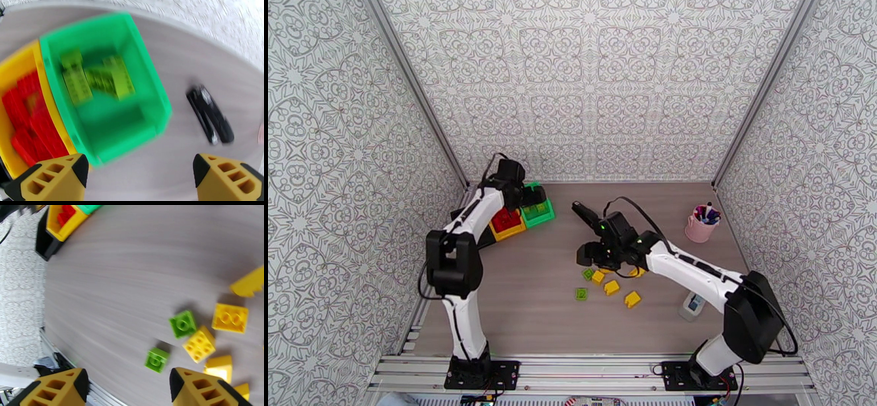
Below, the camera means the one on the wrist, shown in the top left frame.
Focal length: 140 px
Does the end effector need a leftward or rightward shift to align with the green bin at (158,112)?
Right.
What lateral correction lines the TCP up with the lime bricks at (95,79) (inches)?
Left 2.2 inches.
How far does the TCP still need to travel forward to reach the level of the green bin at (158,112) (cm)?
About 9.4 centimetres.
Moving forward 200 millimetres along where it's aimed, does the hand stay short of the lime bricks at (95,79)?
No.
